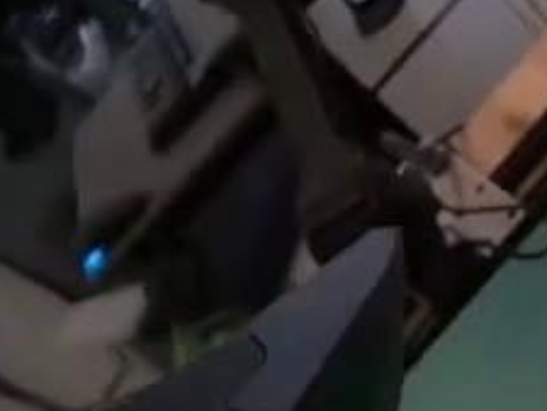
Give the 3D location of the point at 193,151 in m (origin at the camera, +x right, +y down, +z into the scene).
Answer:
(-0.102, -0.074, 1.122)

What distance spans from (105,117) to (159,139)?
11.25 inches

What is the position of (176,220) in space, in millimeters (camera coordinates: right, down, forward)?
(-121, 17, 1112)

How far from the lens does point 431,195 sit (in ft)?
2.035

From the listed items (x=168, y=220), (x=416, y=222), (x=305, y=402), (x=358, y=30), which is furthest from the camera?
(x=358, y=30)

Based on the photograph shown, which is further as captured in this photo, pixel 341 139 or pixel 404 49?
pixel 404 49

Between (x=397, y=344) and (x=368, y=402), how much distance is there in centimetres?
1.4

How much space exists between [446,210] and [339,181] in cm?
12.7

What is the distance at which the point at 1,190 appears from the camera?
1639 mm

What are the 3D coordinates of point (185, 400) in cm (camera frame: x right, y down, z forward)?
(-0.6, 1.5, 6.6)

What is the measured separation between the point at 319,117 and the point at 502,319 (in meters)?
0.210

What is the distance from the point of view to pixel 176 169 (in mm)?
1126

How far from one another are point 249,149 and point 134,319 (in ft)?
1.763

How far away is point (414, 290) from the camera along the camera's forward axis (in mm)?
639

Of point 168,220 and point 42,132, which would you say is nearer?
point 42,132

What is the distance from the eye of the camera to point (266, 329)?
78 millimetres

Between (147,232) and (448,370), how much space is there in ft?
1.891

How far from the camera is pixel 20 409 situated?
339.0 cm

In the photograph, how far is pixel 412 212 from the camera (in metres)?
0.598

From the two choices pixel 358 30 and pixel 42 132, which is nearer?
pixel 42 132

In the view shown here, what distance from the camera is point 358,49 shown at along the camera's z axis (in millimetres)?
3163

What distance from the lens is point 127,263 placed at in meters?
1.120

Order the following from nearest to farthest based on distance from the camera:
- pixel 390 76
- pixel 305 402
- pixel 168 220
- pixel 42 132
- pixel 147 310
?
pixel 305 402 < pixel 42 132 < pixel 168 220 < pixel 147 310 < pixel 390 76
